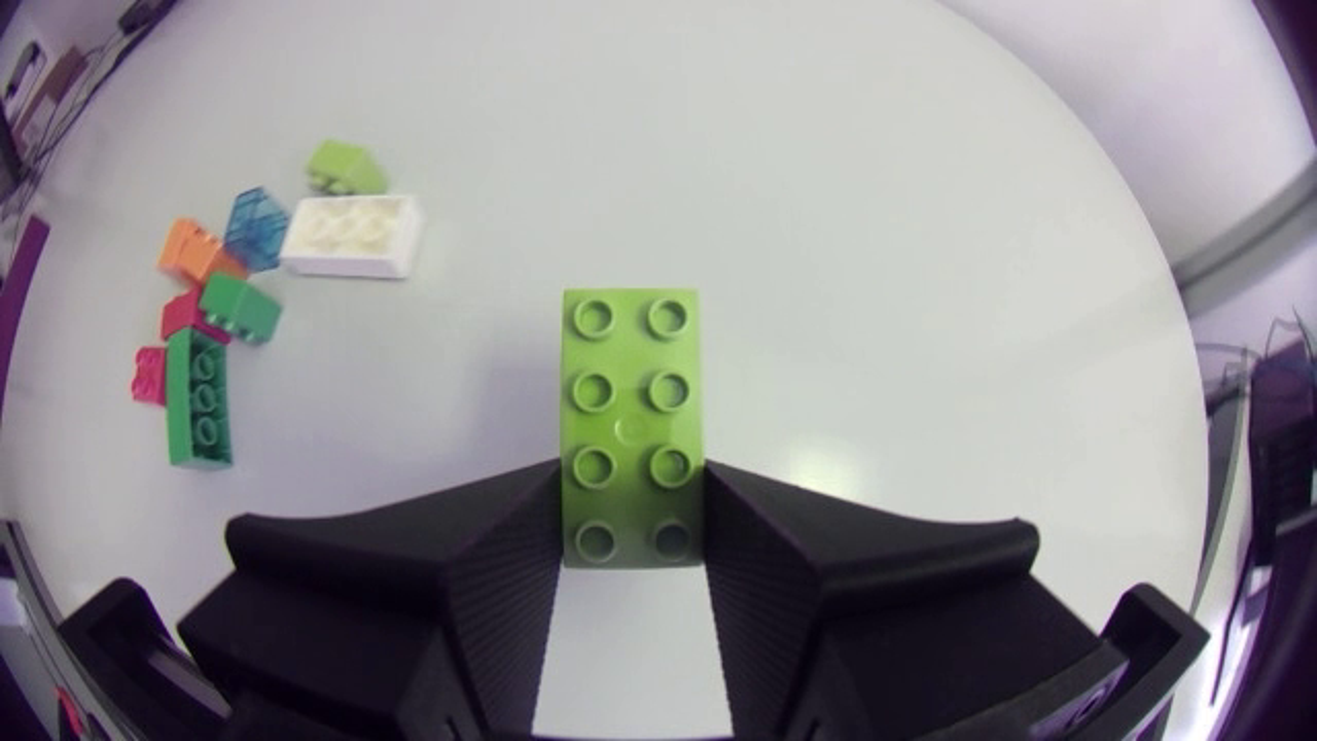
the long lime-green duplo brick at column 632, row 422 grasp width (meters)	0.031
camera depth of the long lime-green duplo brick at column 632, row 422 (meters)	0.100
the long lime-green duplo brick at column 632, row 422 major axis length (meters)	0.063
